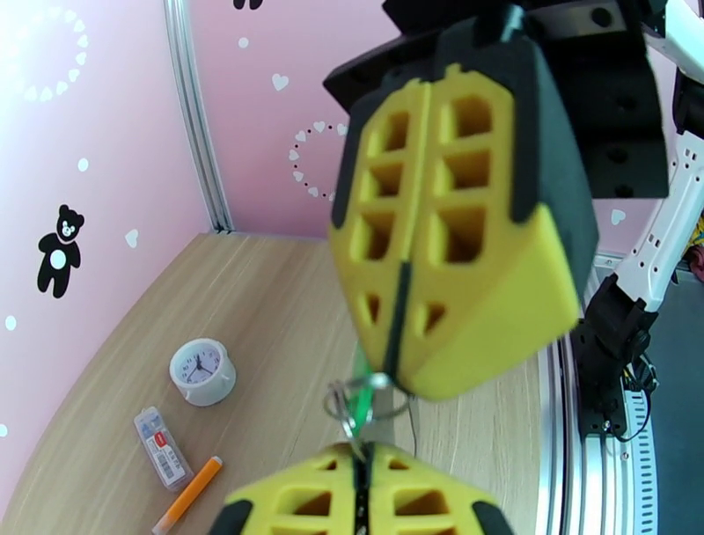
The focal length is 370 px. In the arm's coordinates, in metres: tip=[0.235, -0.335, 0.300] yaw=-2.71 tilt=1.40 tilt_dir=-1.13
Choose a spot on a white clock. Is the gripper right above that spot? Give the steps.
White clock: pixel (203, 370)
Going straight down, the gripper lands at: (369, 456)
Error right in the image: about -0.235 m
Error up in the image: about 0.237 m
Image right, in the arm's axes = (cos(yaw), sin(yaw)) = (cos(-2.71), sin(-2.71)) = (-0.908, -0.418)
Image up, in the arm's axes = (-sin(yaw), cos(yaw)) = (0.418, -0.908)
Move = error right * image right + error up * image up = -0.235 * (-0.908, -0.418) + 0.237 * (0.418, -0.908) = (0.312, -0.117) m
New position = tip + move = (0.235, -0.335) + (0.312, -0.117) = (0.547, -0.452) m
Distance to move = sqrt(0.312^2 + (-0.117)^2) = 0.333 m
Lined up (within 0.02 m)? 0.333 >= 0.02, so no
